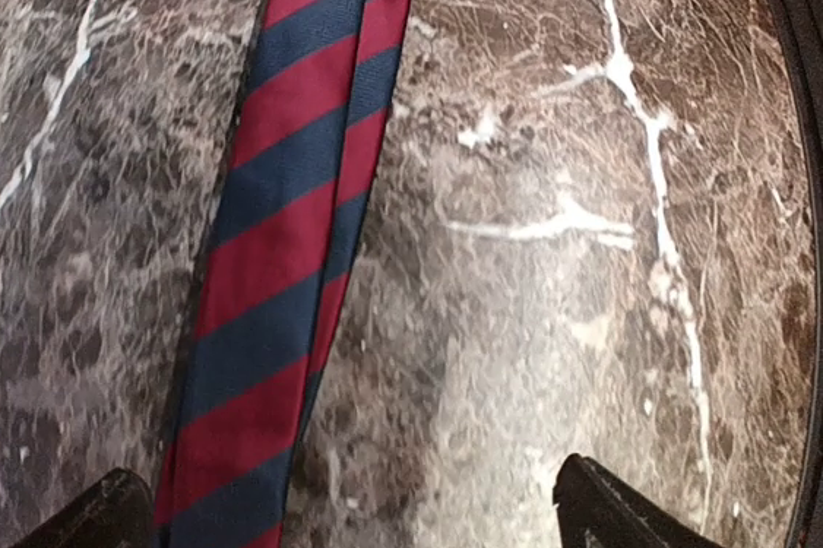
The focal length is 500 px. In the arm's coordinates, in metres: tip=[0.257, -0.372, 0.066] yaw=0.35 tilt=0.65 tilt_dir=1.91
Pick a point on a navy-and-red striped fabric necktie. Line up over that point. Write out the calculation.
Navy-and-red striped fabric necktie: at (328, 51)
Where the gripper would land: (351, 448)
Error right in the image ≈ -0.006 m
Error up in the image ≈ 0.127 m
Image right, in the arm's axes = (cos(yaw), sin(yaw)) = (cos(0.35), sin(0.35)) = (0.939, 0.343)
Image up, in the arm's axes = (-sin(yaw), cos(yaw)) = (-0.343, 0.939)
Move = error right · image right + error up · image up = -0.006 · (0.939, 0.343) + 0.127 · (-0.343, 0.939) = (-0.049, 0.117) m
Goal = tip + move = (0.257, -0.372) + (-0.049, 0.117) = (0.208, -0.255) m
Distance to move = √((-0.049)² + 0.117²) = 0.127 m
Already lined up (within 0.02 m)? 0.127 ≥ 0.02, so no
